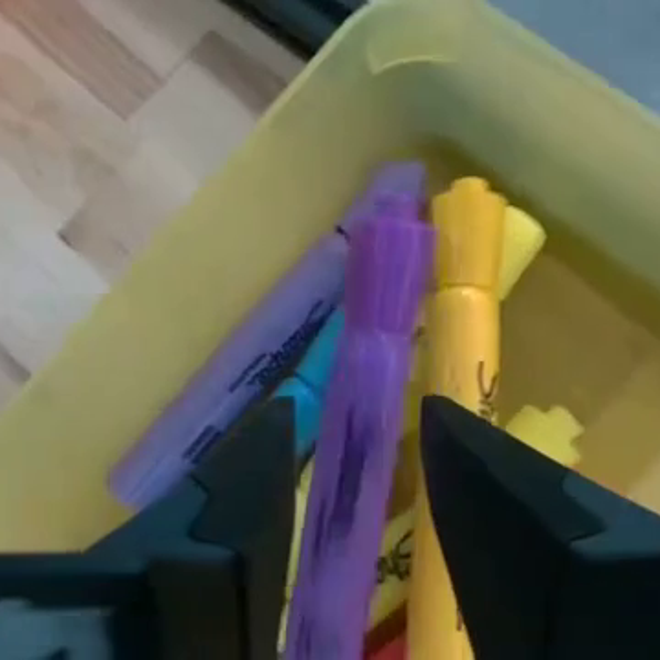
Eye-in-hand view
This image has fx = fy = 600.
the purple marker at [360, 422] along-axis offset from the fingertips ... 1.7 cm
